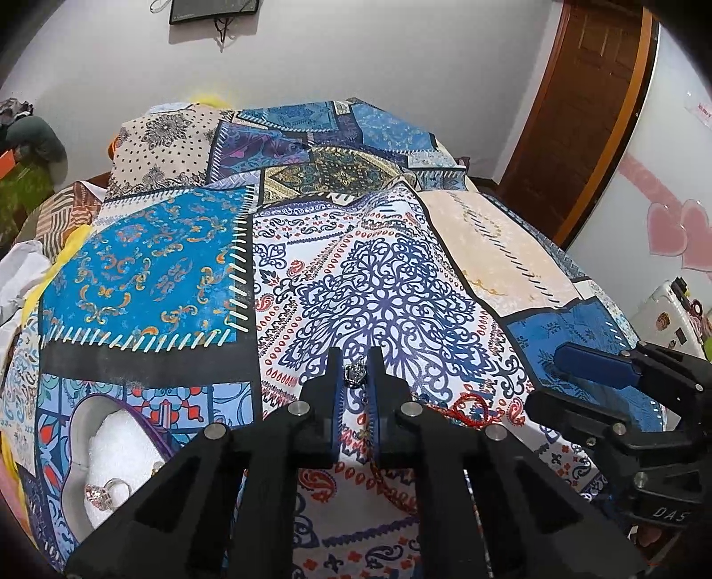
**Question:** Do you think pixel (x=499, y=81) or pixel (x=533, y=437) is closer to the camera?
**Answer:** Pixel (x=533, y=437)

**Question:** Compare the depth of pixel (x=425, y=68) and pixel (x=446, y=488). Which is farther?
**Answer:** Pixel (x=425, y=68)

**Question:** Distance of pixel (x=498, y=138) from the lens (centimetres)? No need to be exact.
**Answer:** Around 167cm

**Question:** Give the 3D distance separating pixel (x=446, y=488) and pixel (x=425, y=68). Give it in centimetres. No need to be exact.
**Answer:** Around 172cm

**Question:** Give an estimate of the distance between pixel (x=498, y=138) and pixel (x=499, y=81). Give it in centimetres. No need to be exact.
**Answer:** Around 49cm

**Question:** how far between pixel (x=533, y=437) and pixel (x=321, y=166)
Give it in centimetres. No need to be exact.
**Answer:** Around 40cm

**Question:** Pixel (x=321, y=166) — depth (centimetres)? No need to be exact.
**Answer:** Around 38cm

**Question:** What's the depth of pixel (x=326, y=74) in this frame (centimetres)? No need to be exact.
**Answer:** Around 105cm

